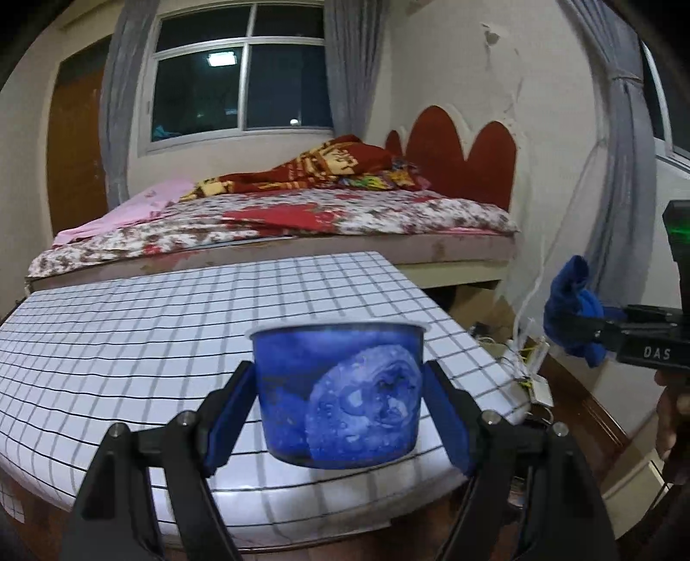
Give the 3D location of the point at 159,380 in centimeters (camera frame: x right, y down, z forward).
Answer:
(-22.3, 10.8, 26.5)

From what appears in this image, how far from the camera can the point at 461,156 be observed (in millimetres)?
1124

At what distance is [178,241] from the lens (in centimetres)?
59.1

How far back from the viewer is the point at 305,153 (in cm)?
171.9

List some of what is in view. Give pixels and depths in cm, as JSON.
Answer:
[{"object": "white checked cover", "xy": [151, 328], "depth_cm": 35.8}, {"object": "blue paper cup", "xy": [341, 393], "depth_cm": 8.0}]

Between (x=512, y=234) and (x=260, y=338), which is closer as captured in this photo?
(x=260, y=338)

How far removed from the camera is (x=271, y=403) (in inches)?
3.53

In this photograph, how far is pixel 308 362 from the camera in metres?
0.087

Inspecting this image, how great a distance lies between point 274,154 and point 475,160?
146.5 centimetres

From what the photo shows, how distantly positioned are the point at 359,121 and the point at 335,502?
2.262 metres

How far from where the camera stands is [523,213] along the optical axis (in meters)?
0.882

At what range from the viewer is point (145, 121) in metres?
1.351

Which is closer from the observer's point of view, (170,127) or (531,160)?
(531,160)

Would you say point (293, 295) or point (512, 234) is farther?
point (512, 234)

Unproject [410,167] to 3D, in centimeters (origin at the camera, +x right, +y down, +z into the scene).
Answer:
(46.2, -79.7, 147.8)

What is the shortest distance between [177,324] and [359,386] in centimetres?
39.7

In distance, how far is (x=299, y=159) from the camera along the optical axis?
1.701 meters

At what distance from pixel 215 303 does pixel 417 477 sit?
412mm
